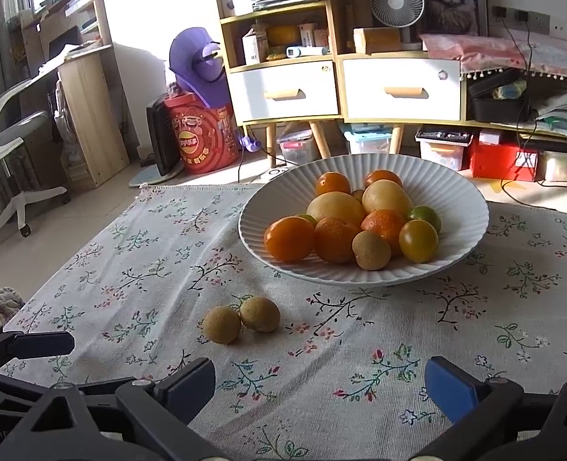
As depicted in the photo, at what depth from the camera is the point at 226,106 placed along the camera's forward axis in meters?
1.389

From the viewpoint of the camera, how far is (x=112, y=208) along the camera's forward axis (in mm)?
1384

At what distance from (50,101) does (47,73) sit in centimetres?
14.8

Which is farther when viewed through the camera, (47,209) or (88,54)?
(47,209)

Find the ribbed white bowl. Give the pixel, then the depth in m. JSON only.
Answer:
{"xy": [463, 201], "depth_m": 0.282}

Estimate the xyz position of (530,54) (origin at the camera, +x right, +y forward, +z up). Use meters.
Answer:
(0.710, 0.801, 0.564)

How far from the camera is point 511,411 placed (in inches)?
2.60

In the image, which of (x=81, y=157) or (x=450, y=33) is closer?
(x=450, y=33)

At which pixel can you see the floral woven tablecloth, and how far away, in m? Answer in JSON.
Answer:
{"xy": [541, 336], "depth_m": 0.185}

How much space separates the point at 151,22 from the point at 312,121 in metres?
0.986

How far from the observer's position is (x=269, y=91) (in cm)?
114.6

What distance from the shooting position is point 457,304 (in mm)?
223

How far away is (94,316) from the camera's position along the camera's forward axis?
285mm

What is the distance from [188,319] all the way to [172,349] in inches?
1.17

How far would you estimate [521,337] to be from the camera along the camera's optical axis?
7.46 inches

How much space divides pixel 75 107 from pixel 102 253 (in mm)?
1523

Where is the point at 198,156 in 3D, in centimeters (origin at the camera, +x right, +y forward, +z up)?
(-34.3, 141.2, 30.4)

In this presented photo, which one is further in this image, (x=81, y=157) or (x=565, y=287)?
(x=81, y=157)

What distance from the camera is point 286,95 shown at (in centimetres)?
112.3
